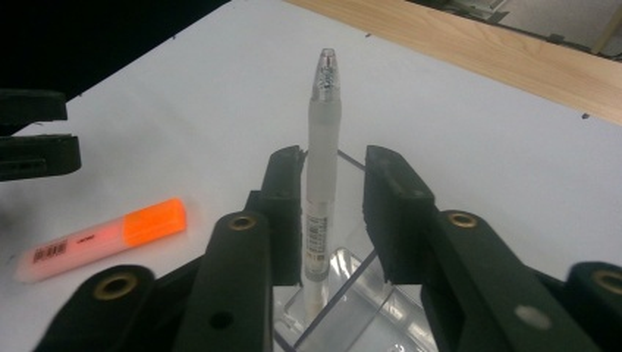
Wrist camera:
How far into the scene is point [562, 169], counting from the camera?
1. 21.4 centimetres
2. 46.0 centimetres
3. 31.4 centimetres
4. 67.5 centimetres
1
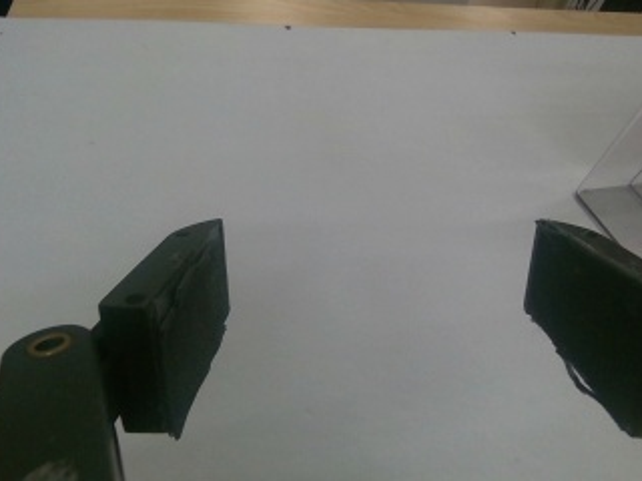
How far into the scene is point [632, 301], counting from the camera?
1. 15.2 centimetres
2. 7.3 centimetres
2
